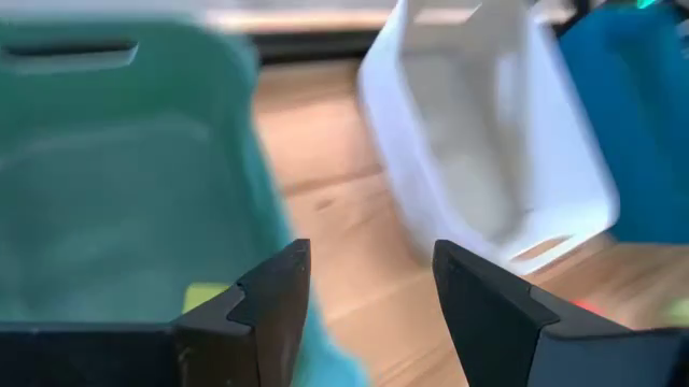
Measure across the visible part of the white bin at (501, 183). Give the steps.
True span ≈ 15.8 cm
Edge pixels: (387, 168), (574, 91)
Apparent span = √((574 − 387)² + (168 − 91)²) = 202 px
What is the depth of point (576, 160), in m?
0.270
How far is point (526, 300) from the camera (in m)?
0.068
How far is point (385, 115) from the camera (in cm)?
25.2
